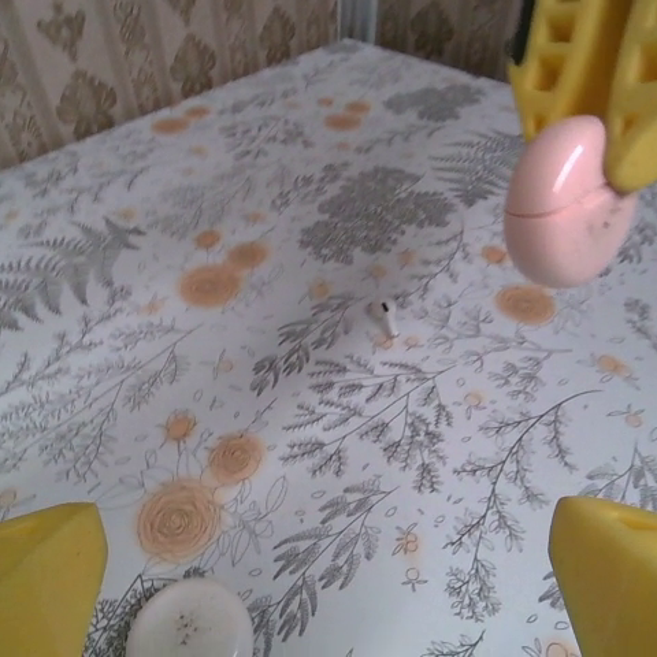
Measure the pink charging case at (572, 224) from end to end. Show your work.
True size ≈ 4.4 cm
Opposite edges: (534, 140), (596, 276)
Size in the image = √((596 - 534)² + (276 - 140)²) = 149 px
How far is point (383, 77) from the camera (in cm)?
65.4
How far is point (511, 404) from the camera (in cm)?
30.7
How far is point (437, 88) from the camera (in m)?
0.630
